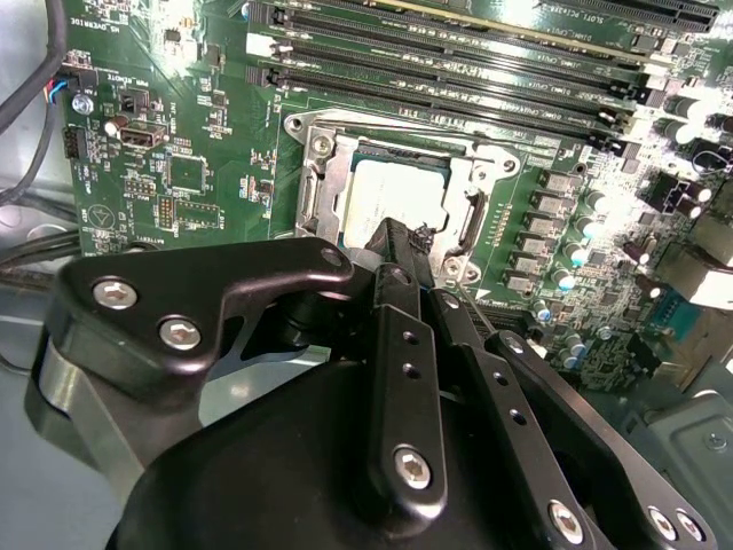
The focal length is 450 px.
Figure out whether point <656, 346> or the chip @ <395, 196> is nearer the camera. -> the chip @ <395, 196>
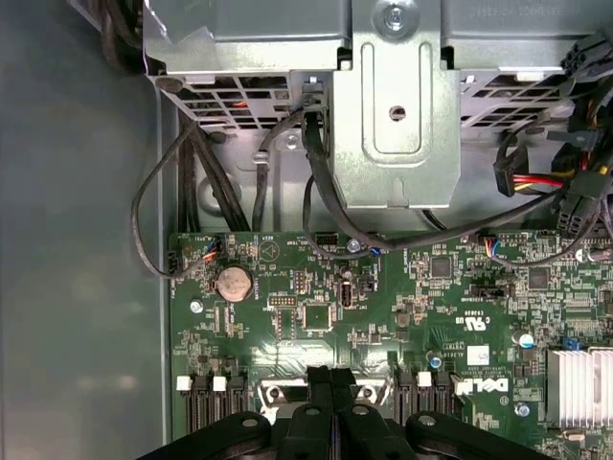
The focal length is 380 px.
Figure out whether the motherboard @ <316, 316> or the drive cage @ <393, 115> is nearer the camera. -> the drive cage
